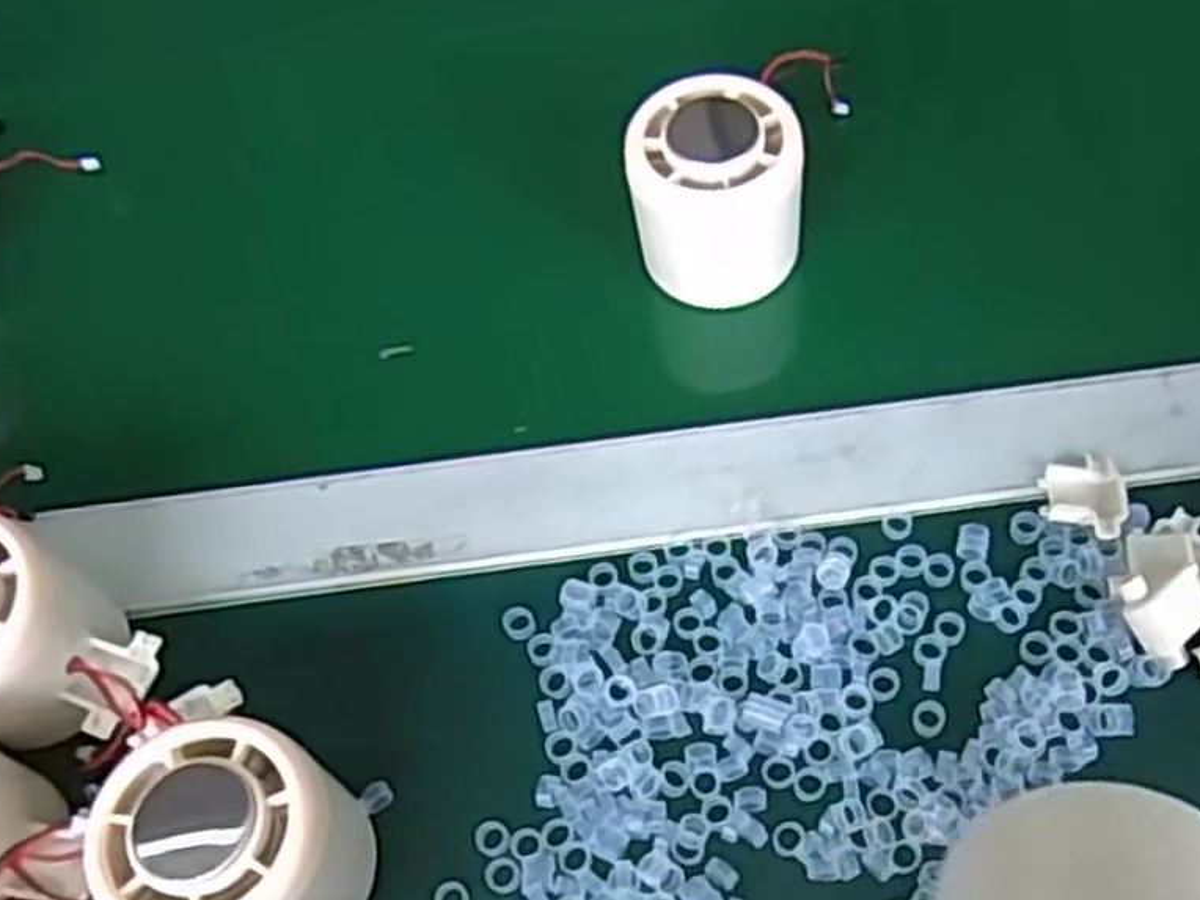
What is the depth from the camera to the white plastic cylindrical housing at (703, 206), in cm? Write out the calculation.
Edge pixels: (714, 72), (713, 310)
Real size parallel to the image plane ≈ 8.0 cm
Size in the image = sqrt((714 - 713)^2 + (310 - 72)^2) = 238 px
Focal length ≈ 1210 px
Distance from the camera = focal length * real size / size in the image = 1210 * 8.0 / 238 = 40.7 cm
